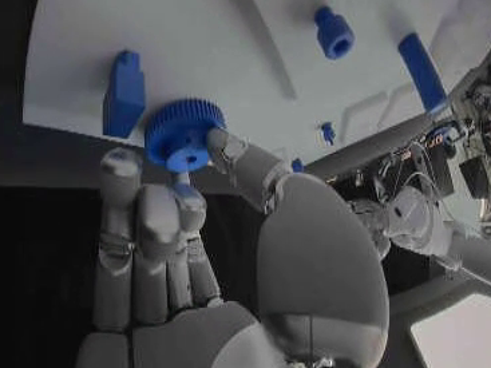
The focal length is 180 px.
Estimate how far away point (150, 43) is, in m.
0.064
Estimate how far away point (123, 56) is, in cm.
6.2
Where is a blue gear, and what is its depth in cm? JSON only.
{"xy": [171, 130], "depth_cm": 11.3}
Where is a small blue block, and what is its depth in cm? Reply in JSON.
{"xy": [125, 101], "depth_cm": 5.7}
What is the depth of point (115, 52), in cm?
6.1
